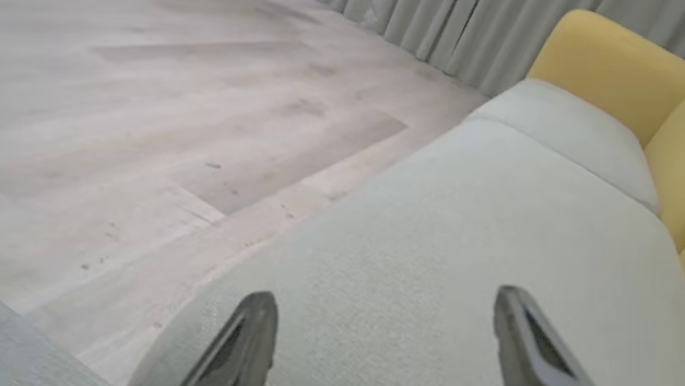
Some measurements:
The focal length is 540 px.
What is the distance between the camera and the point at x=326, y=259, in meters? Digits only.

0.513

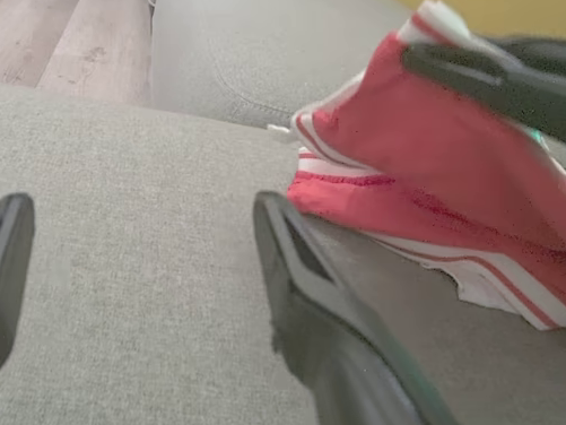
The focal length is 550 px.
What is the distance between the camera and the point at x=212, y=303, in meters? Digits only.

0.243

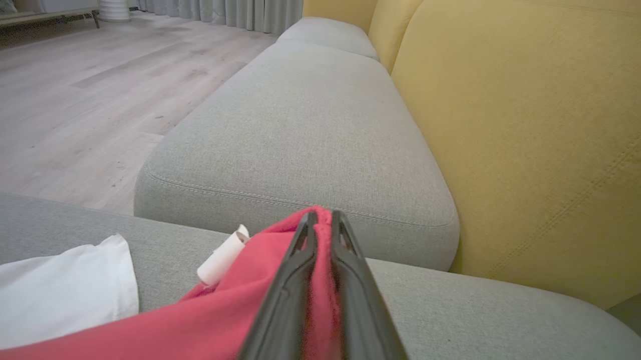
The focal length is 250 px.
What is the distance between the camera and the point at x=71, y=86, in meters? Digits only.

1.182

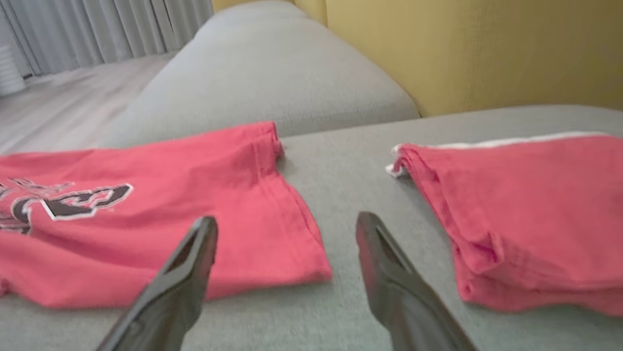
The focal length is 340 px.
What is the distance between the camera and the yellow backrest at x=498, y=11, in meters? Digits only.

0.463

